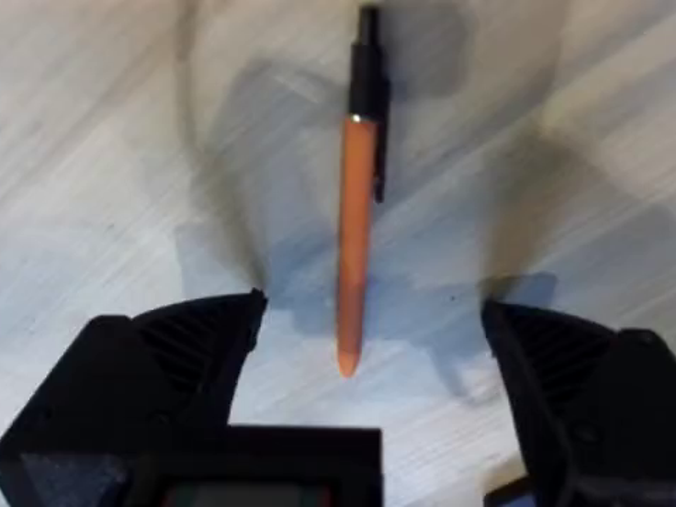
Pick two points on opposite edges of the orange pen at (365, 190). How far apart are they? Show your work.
Physical span ~ 1.6 cm
Opposite edges: (339, 189), (383, 192)
Span in the image = sqrt((383 - 339)**2 + (192 - 189)**2) = 44 px
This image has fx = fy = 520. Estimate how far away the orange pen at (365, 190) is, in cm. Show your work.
Depth = focal length * physical span / span in the image = 520 * 1.6 / 44 = 18.9 cm
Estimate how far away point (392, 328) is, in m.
0.225
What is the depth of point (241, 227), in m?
0.202
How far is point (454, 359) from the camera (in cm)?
23.3
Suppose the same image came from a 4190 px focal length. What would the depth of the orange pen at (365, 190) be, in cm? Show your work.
Depth = focal length * physical span / span in the image = 4190 * 1.6 / 44 = 152.4 cm
